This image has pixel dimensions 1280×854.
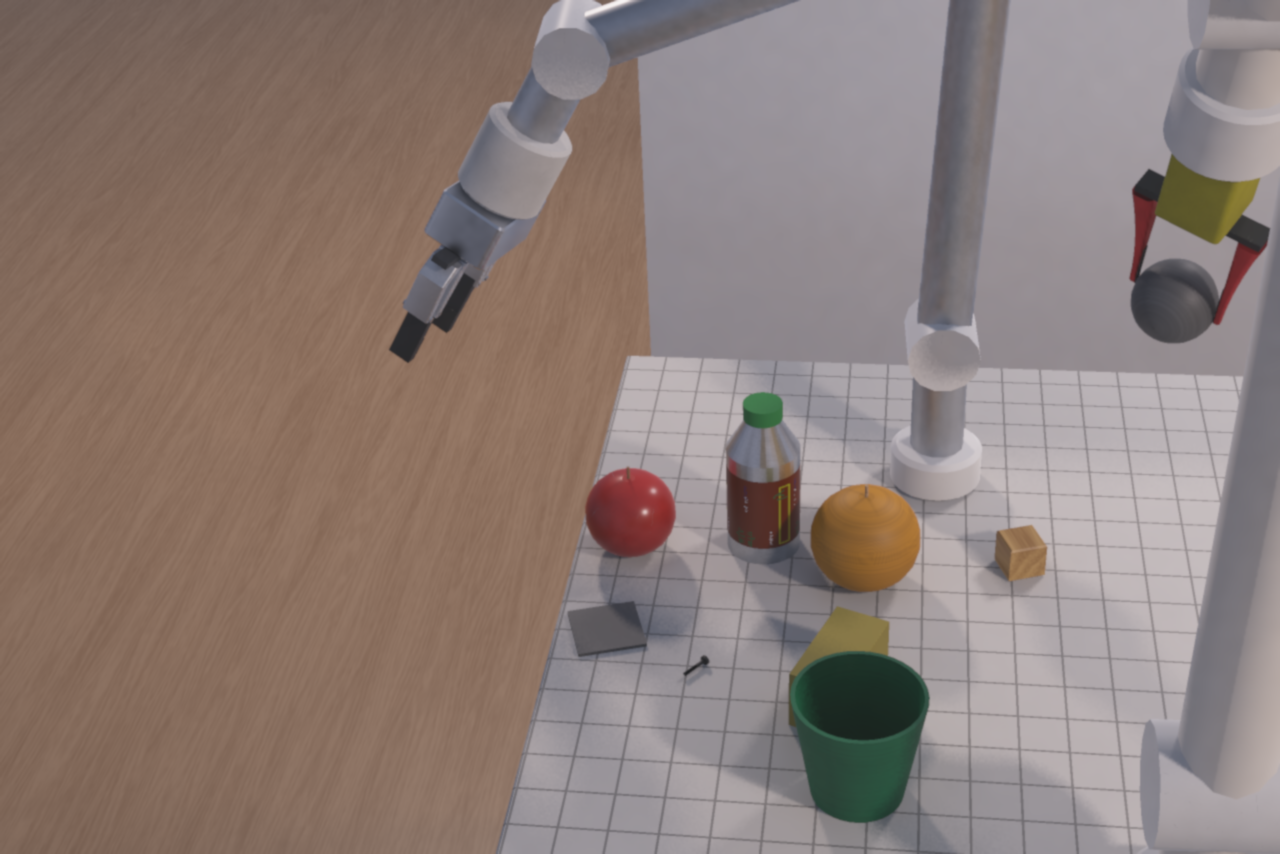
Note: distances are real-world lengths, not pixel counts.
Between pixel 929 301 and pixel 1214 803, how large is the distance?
0.510 m

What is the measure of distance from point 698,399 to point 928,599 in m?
0.332

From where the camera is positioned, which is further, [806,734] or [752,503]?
[752,503]

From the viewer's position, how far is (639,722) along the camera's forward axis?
132.3 cm

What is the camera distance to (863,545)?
1386 millimetres

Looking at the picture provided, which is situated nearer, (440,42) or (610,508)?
(610,508)

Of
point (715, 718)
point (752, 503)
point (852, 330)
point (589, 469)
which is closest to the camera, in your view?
point (715, 718)

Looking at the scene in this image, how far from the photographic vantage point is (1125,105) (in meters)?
1.763

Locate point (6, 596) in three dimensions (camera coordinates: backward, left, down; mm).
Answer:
(-2836, 946, 253)

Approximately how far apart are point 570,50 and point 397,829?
1.334 m

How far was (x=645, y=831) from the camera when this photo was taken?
123.6 centimetres

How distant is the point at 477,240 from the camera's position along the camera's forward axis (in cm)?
141.2

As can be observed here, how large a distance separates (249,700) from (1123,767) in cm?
160.9

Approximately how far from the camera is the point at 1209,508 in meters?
1.502

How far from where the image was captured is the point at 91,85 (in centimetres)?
445.6

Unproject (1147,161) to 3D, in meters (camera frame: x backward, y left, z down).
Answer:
(-1.791, -0.478, -0.250)

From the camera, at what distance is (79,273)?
3.679 meters
